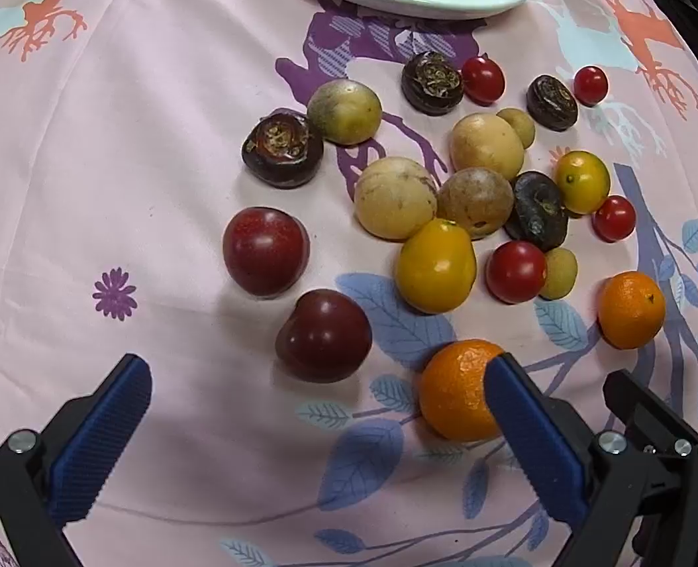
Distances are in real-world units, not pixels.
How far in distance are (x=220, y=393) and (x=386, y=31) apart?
265mm

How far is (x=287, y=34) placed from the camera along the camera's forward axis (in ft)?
0.801

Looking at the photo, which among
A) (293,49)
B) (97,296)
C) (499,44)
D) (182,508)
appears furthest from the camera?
(499,44)

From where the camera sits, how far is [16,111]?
19.8 cm

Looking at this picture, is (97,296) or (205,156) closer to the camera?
(97,296)

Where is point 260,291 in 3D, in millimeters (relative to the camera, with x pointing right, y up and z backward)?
(-39, -4, -176)

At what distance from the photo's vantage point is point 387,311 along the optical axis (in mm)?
201

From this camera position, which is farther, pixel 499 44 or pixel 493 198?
pixel 499 44

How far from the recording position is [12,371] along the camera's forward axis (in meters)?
0.159

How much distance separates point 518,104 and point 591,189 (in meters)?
0.092

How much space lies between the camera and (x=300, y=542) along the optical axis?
0.526ft

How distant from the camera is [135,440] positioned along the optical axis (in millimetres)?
164

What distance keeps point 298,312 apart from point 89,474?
0.349 ft

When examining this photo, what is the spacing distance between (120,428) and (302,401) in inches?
3.95

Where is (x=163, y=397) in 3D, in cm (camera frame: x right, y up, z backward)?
(-8.5, -5.5, -17.2)

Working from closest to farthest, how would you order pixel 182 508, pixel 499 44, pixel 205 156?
pixel 182 508 < pixel 205 156 < pixel 499 44

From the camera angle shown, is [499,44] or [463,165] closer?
[463,165]

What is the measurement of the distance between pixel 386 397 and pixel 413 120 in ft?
0.534

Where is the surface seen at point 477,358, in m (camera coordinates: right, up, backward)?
(0.054, -0.032, -0.165)

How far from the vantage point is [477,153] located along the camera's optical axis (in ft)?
0.676

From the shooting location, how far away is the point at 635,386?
0.405 ft

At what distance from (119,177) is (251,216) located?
0.327 ft

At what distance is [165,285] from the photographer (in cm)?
18.8
